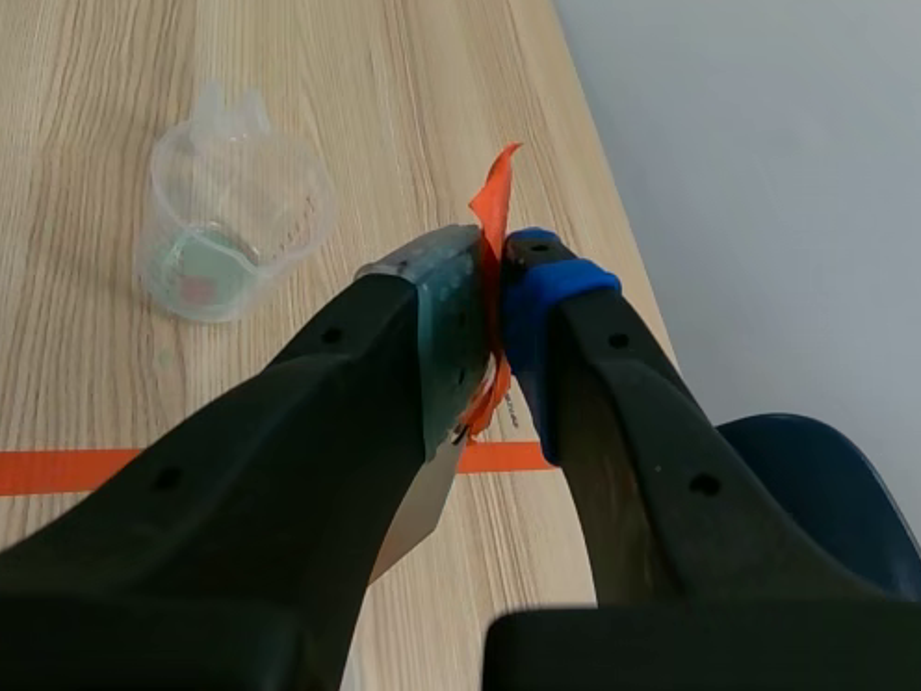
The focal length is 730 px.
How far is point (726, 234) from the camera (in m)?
1.086
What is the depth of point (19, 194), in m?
0.383
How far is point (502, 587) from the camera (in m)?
0.420
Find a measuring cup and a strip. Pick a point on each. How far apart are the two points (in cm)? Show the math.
Measuring cup: pixel (244, 203), depth: about 43.5 cm
Strip: pixel (38, 472), depth: about 31.7 cm
Offset across the image: about 13.2 cm
Depth offset = 43.5 - 31.7 = 11.8 cm
Distance = sqrt(offset across the image^2 + depth offset^2) = sqrt(13.2^2 + 11.8^2) = 17.7 cm
